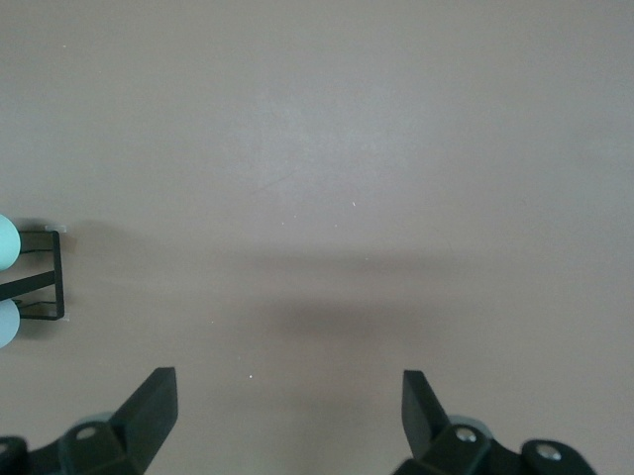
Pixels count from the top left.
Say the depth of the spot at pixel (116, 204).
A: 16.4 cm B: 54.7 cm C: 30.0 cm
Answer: B: 54.7 cm
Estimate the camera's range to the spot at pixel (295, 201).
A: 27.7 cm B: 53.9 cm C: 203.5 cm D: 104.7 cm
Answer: B: 53.9 cm
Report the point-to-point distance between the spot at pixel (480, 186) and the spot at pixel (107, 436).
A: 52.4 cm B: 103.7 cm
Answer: A: 52.4 cm
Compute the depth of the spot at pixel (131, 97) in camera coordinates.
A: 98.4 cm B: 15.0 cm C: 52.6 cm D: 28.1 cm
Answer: C: 52.6 cm
